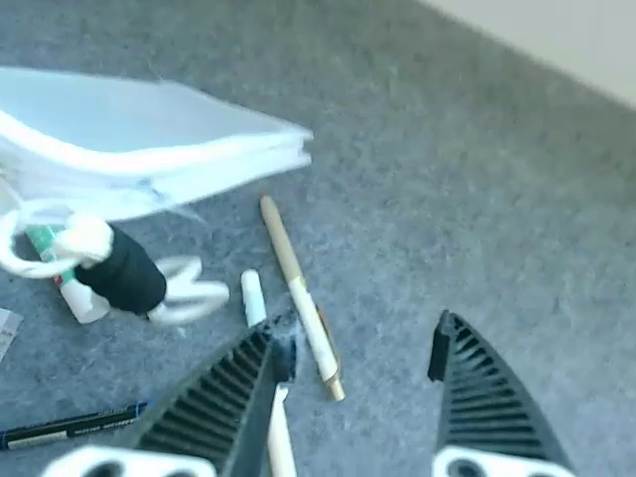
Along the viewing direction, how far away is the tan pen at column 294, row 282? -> 0.280 m
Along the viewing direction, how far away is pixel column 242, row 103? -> 0.333 m
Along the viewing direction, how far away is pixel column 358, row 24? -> 0.385 m
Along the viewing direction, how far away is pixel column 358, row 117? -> 0.344 m
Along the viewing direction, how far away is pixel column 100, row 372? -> 0.250 m
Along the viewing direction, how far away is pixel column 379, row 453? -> 0.253 m
